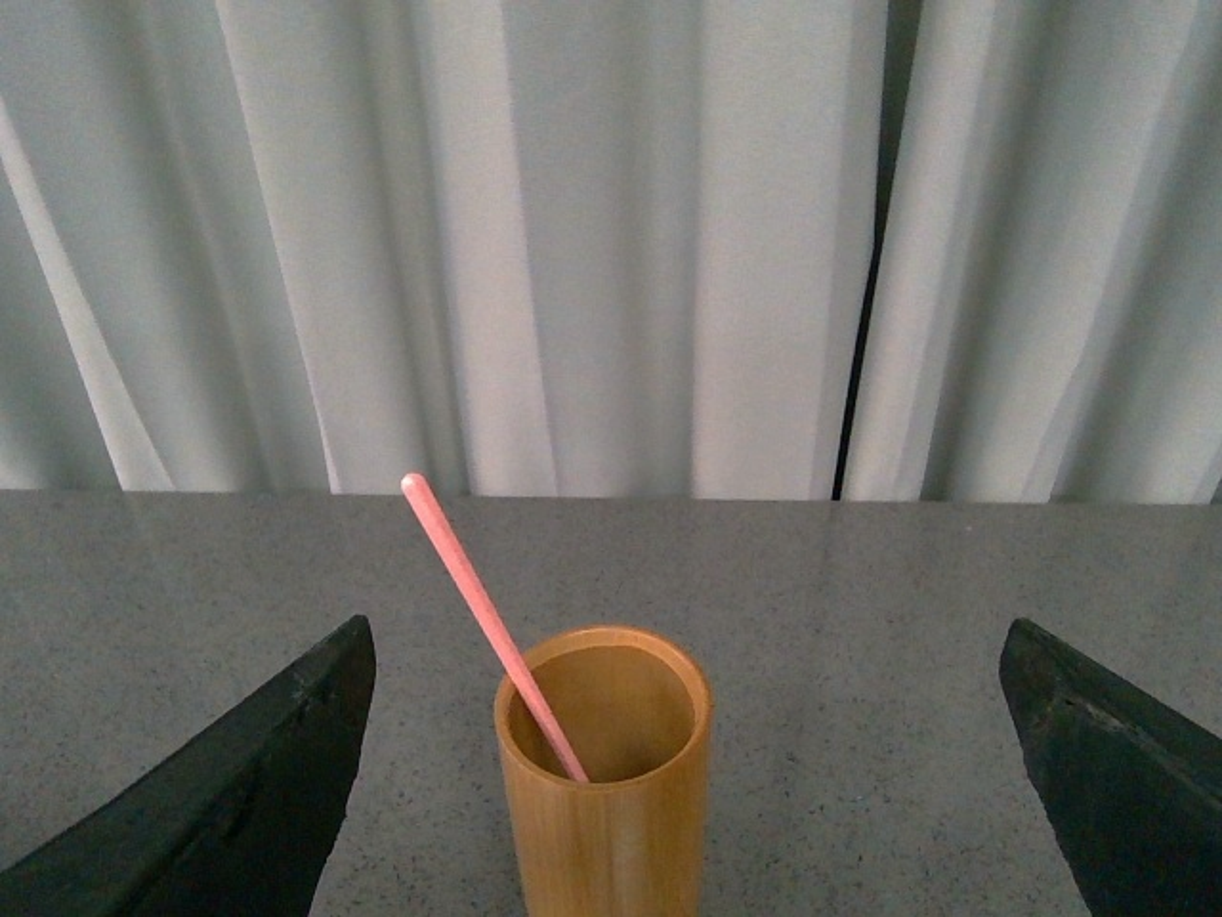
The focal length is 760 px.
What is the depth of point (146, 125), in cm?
53.5
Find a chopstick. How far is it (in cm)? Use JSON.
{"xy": [487, 619], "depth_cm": 25.4}
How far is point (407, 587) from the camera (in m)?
0.547
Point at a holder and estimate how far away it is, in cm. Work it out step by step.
Pixel: (606, 791)
Edge pixels: (503, 771), (707, 771)
Size in the image = 707 - 503 = 204 px
True size ≈ 7.2 cm
Depth = focal length × true size / size in the image = 760 × 7.2 / 204 = 26.8 cm
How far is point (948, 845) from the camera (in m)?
0.365
